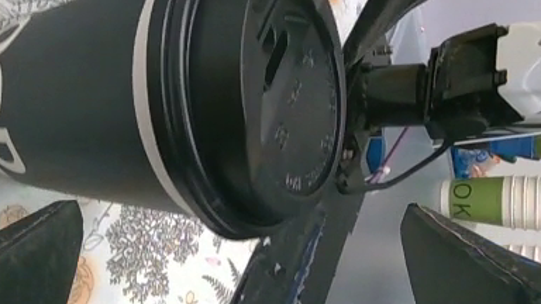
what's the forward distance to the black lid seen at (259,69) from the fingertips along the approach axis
About 0.8 inches along the axis.
